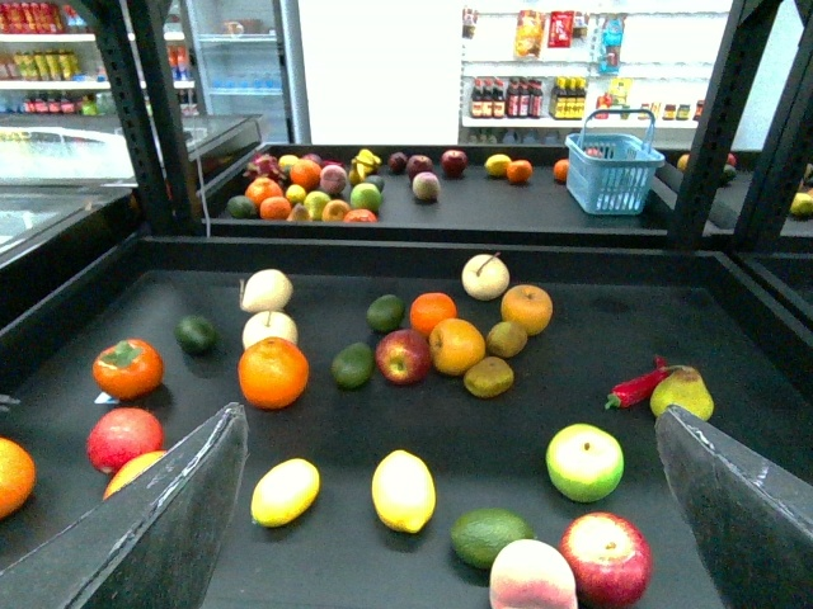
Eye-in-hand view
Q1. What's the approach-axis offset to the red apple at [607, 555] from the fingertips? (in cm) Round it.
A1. Something like 21 cm.

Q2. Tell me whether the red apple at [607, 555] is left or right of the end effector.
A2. Hmm, right.

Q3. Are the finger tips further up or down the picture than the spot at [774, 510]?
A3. In the picture, the finger tips appear further up.

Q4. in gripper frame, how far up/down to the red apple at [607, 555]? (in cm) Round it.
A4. Move 35 cm down.

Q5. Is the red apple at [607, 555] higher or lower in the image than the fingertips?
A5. The red apple at [607, 555] is lower in the image.

